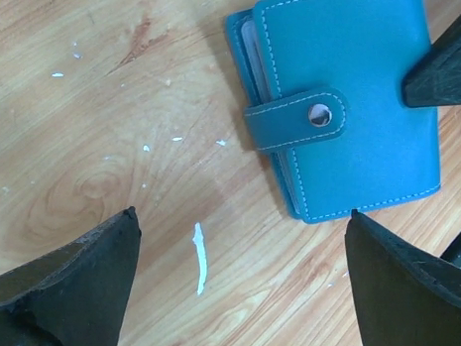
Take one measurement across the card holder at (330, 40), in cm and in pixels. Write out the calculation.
Physical size ≈ 6.7 cm
Edge pixels: (245, 116), (400, 83)
Size in pixels = √((400 - 245)² + (116 - 83)²) = 158 px
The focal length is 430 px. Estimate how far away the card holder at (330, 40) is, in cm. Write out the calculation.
Depth = focal length × physical size / size in pixels = 430 × 6.7 / 158 = 18.2 cm
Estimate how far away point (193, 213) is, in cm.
19.6
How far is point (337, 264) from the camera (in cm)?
23.3
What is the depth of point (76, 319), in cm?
9.3
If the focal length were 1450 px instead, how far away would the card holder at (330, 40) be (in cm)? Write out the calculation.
Depth = focal length × physical size / size in pixels = 1450 × 6.7 / 158 = 61.5 cm
